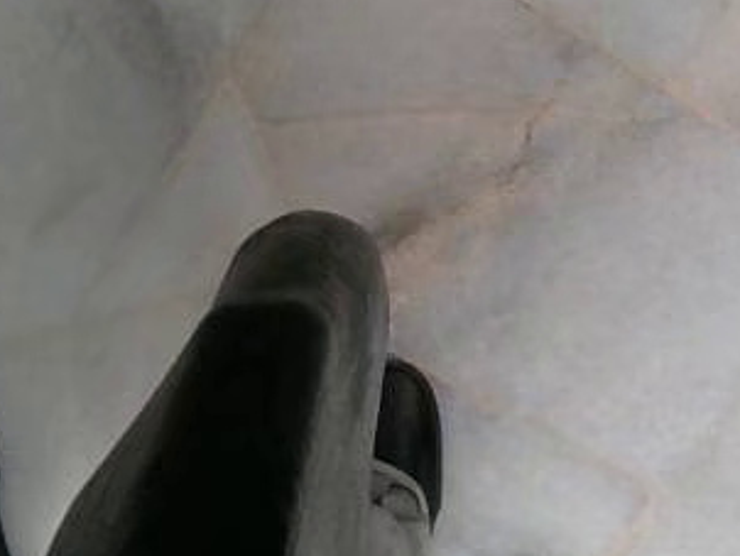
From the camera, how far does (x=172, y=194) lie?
66.7 centimetres

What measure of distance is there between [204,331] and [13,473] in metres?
0.669

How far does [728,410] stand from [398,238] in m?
0.243

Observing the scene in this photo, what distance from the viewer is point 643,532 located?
25.43 inches

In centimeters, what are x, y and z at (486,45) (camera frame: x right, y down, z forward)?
(7.6, -15.2, 63.4)

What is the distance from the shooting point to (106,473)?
0.071m

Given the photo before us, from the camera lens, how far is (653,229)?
0.629m

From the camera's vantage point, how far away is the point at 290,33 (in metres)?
0.650

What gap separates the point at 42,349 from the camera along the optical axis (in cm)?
68.6

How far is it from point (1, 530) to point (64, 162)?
0.249m

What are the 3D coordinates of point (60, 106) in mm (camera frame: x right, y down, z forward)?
(-204, -114, 673)

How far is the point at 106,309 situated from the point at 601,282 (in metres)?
0.326

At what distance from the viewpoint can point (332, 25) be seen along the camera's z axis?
0.646 m

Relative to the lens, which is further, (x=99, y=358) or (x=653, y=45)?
(x=99, y=358)

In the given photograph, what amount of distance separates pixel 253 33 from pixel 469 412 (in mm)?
287

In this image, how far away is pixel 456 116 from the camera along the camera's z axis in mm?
640

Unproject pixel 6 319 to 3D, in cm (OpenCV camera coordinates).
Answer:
(-23.8, 2.6, 68.8)

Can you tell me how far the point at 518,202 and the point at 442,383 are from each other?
0.421 feet

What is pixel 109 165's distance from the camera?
0.671 meters
